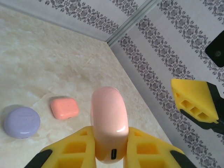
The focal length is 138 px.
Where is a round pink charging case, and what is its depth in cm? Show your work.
Location: (108, 119)
Opposite edges: (92, 126), (127, 122)
Apparent size = √((127 - 92)² + (126 - 122)²) = 35 px
Actual size ≈ 2.0 cm
Depth = focal length × actual size / apparent size = 138 × 2.0 / 35 = 7.9 cm
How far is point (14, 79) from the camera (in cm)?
25.5
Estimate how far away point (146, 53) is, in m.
0.724
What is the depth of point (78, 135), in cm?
7.6
